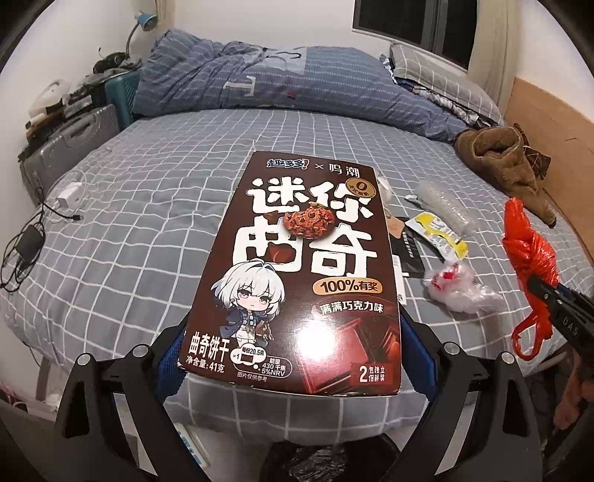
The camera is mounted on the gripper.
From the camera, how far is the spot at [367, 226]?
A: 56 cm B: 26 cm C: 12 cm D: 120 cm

C: 12 cm

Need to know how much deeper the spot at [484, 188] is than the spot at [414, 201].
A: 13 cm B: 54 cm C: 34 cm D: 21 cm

A: 13 cm

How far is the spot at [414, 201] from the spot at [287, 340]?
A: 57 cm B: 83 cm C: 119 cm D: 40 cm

D: 40 cm

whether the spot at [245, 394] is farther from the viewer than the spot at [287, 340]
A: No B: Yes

B: Yes

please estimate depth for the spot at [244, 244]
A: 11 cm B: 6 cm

A: 11 cm

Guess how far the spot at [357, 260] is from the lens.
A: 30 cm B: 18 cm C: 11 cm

C: 11 cm

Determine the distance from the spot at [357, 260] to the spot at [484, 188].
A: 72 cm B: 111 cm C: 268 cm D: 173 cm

A: 72 cm

